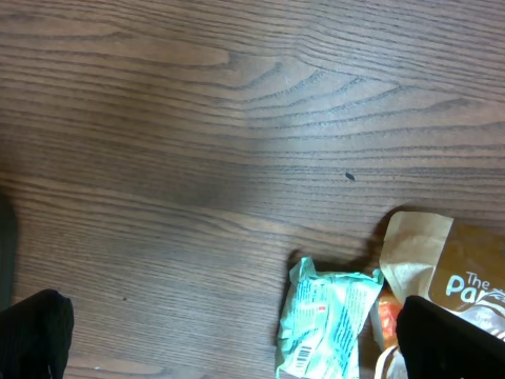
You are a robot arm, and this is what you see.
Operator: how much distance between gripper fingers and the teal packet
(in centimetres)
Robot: 19.4 centimetres.
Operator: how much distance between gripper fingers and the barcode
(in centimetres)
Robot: 22.6 centimetres.
